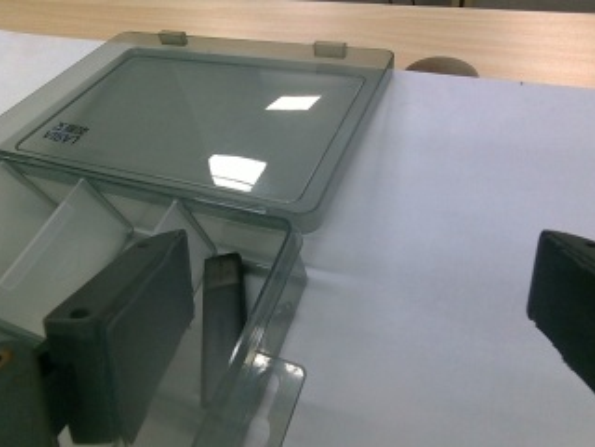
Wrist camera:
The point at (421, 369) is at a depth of 5.6 inches.
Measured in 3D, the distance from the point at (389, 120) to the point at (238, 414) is 6.3 inches.
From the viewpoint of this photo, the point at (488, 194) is 6.9 inches away.
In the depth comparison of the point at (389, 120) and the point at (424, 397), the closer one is the point at (424, 397).
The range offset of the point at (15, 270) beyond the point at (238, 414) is 1.6 inches.
